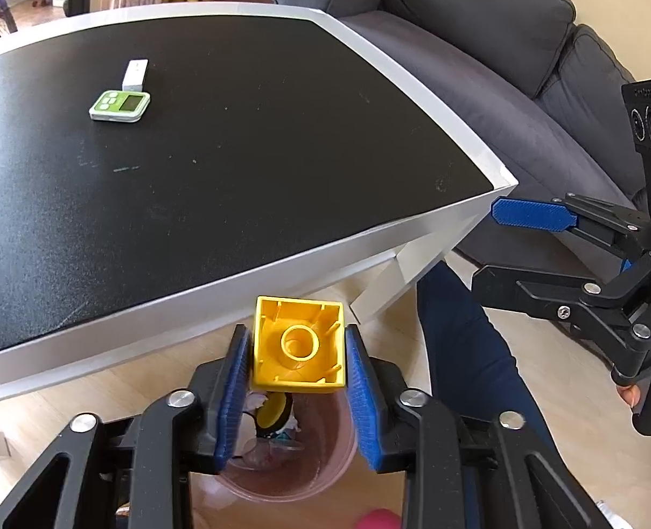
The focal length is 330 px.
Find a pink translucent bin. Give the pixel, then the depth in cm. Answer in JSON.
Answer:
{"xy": [325, 472], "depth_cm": 37.5}

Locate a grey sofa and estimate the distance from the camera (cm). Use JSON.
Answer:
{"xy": [481, 25], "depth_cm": 80.8}

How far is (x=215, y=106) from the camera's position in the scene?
0.847 feet

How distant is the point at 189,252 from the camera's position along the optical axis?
0.587 feet

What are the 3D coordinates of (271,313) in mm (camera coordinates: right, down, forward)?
(-19, 17, 114)

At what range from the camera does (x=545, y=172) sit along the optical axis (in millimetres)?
615

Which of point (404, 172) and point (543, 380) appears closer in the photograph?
point (404, 172)

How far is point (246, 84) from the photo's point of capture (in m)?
0.294

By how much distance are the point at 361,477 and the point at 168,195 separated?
1.978ft

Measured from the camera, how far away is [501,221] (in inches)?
7.88

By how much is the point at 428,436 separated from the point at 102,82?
0.365 m

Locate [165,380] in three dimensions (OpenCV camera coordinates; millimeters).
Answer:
(-284, 211, 521)

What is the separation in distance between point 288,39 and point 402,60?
0.282m

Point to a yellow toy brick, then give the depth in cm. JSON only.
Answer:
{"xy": [299, 346], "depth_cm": 11.3}

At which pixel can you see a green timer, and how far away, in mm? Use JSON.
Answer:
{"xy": [119, 106], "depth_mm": 211}

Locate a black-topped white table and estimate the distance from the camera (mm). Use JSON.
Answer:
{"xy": [396, 72], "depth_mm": 450}

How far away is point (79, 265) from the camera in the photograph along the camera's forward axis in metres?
0.148

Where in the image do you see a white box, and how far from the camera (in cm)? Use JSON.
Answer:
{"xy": [135, 75], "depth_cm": 23.6}

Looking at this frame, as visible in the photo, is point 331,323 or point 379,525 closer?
point 331,323

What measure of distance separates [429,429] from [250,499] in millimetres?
342

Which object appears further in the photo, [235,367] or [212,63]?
[212,63]

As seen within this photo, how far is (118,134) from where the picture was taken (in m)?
0.206

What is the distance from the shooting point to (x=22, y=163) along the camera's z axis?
161 millimetres
